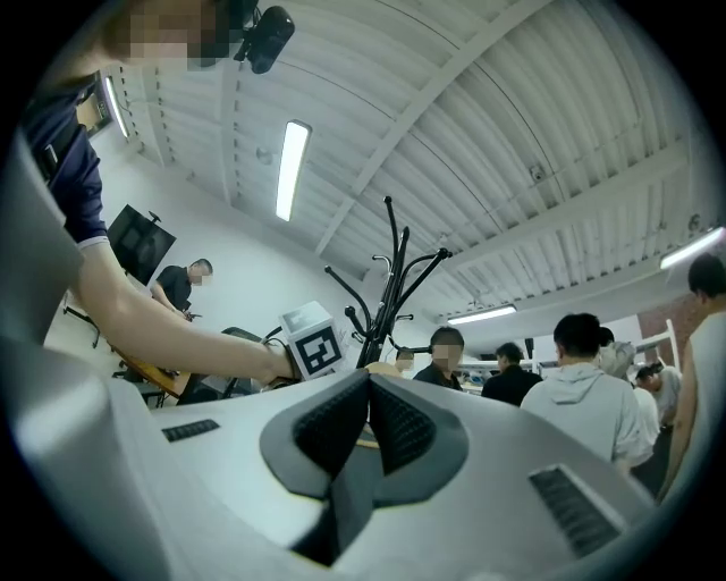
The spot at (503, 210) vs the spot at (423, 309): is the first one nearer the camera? yes
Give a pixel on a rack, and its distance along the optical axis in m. (390, 284), 0.4 meters
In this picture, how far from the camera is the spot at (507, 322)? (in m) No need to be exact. about 2.6 meters
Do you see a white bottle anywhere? no
